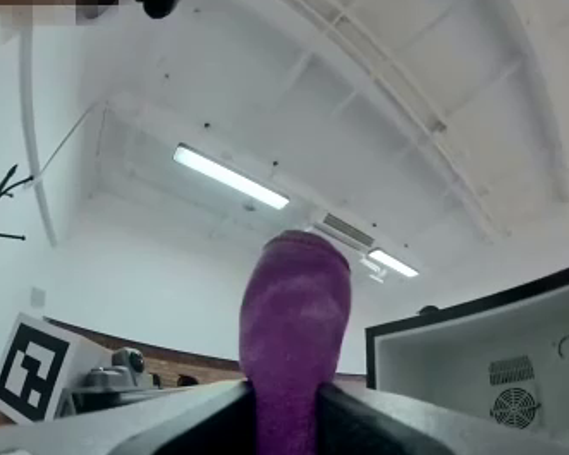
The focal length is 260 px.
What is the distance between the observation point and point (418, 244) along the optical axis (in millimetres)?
3998

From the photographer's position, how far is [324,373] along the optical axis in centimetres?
9.4

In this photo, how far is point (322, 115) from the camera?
8.177ft

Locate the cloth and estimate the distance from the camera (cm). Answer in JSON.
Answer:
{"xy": [291, 404], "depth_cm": 8.7}

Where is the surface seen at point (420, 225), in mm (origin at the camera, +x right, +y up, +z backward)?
(2037, 48, -3639)

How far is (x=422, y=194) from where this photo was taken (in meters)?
3.192

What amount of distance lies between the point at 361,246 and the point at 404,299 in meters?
2.293

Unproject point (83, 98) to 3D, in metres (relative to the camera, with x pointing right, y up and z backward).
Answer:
(-1.635, 1.084, -1.724)

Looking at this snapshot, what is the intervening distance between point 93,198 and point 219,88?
2131 millimetres

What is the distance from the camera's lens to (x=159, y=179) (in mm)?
2997

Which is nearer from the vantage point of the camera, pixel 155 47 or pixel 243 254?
pixel 155 47

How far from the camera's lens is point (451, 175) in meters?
2.776

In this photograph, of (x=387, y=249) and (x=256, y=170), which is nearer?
(x=256, y=170)

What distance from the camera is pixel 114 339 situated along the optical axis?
2.387m

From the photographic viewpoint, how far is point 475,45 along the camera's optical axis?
1733mm

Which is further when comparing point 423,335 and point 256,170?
point 256,170

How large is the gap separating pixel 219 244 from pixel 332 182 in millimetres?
1846

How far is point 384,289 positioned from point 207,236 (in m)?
3.584
